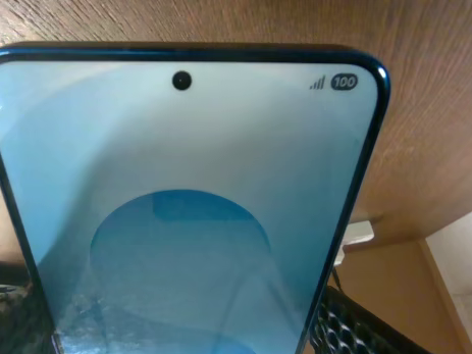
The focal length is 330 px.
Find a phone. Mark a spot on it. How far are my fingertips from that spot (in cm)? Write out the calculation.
Where the fingertips would meet: pixel (184, 301), depth ≈ 9.5 cm
Phone: pixel (181, 151), depth ≈ 6.7 cm
Forward = object depth − fingertip depth = 6.7 − 9.5 = -2.8 cm
Right of the fingertips ≈ 0.0 cm
Down from the fingertips ≈ -4.0 cm
Distance = √(forward² + right² + down²) = √((-2.8)² + 0.0² + (-4.0)²) = 4.9 cm
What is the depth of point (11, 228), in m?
0.35
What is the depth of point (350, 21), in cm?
15.1
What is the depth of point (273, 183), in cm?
7.1
